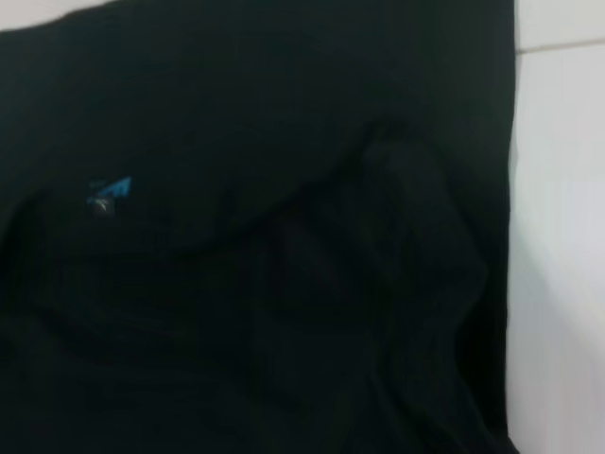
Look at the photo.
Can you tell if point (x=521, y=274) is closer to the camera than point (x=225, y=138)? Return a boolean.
True
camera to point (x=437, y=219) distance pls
30.6 cm
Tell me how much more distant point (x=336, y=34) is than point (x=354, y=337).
11.8 cm
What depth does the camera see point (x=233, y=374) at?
31.4 cm
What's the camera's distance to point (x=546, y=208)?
28.4 cm
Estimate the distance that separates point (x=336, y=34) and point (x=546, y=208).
20.7 cm
